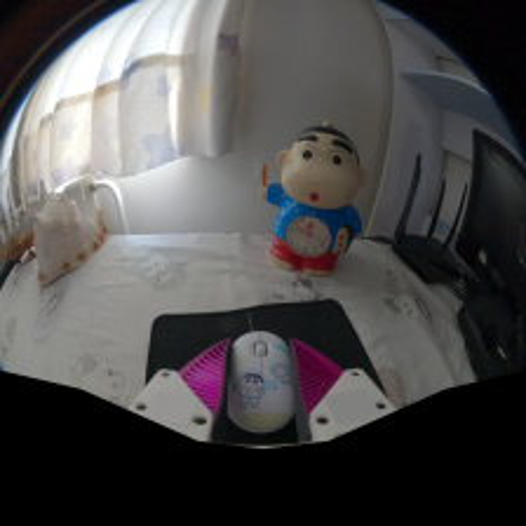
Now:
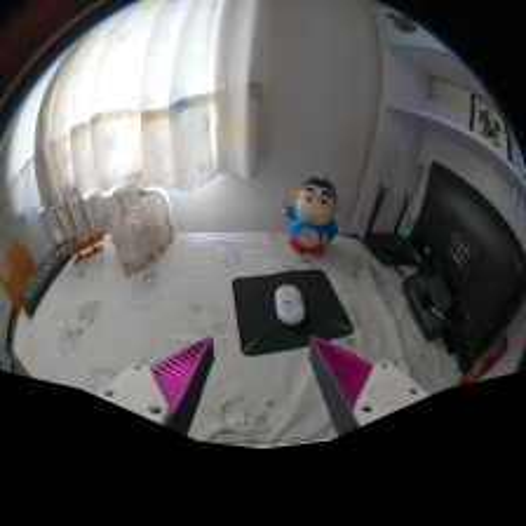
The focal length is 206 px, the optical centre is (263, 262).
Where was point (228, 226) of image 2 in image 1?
[198, 232]
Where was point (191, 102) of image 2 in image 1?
[144, 62]
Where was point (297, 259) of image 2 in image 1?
[286, 279]
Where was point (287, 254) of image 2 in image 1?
[269, 270]
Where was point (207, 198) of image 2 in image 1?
[168, 192]
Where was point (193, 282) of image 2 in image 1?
[96, 315]
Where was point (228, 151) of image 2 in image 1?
[193, 123]
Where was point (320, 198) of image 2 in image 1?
[330, 152]
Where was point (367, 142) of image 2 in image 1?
[382, 116]
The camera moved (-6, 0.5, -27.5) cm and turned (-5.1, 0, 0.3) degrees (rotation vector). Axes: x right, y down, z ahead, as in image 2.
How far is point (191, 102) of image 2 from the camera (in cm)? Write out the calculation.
Same point in image 1: (144, 62)
Lens distortion: too large to triangulate
Estimated depth ≈ 44.0 cm
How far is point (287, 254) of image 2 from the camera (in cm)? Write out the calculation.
Same point in image 1: (269, 270)
Lens distortion: small
Without the rotation = (269, 270) rotated by (5.1, 0, -0.3) degrees = (269, 252)
Shift in x = 269 - 287 = -18 px
Pixels from centre = 269 - 263 = 6 px
Depth = (focal length × move right - pixels from centre × move ahead) / shift = (206 × (-6) - 6 × (-27.5)) / (-18) = (-1236 - (-165)) / (-18) = -1071 / (-18) = 59.5 cm
